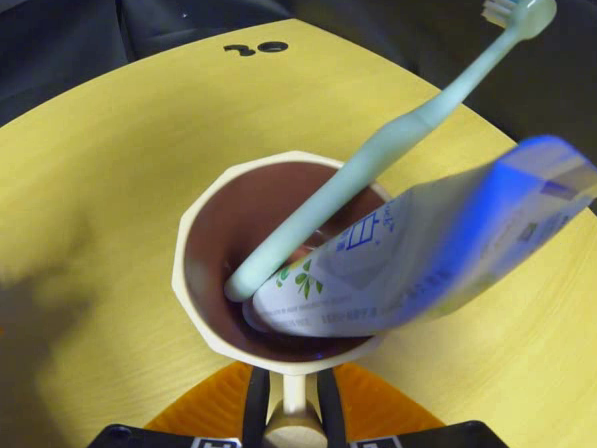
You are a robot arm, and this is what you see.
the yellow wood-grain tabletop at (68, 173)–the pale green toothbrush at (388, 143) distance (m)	0.403
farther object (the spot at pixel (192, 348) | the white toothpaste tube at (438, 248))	spot at pixel (192, 348)
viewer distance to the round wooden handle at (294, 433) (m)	0.078
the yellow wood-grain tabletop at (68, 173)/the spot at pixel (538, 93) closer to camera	spot at pixel (538, 93)
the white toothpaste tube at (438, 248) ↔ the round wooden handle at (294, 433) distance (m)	0.077
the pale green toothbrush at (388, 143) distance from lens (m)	0.088
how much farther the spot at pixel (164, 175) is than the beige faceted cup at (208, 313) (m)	0.220
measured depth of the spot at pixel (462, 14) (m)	0.254
